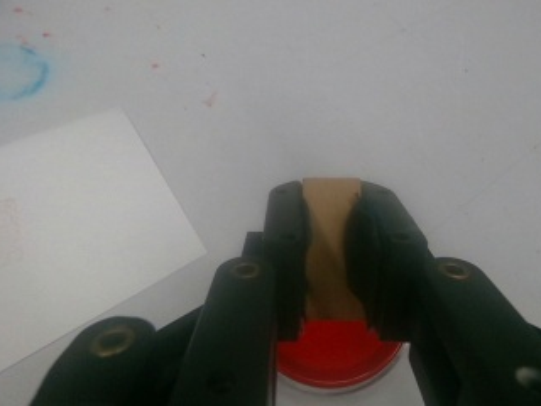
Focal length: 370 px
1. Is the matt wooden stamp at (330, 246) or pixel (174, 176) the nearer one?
The matt wooden stamp at (330, 246).
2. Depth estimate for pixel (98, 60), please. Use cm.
23.1cm.
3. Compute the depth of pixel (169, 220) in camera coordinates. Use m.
0.188m.
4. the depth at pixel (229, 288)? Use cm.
6.8cm.
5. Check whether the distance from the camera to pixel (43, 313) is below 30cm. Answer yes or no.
Yes.
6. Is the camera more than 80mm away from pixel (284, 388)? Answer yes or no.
Yes.
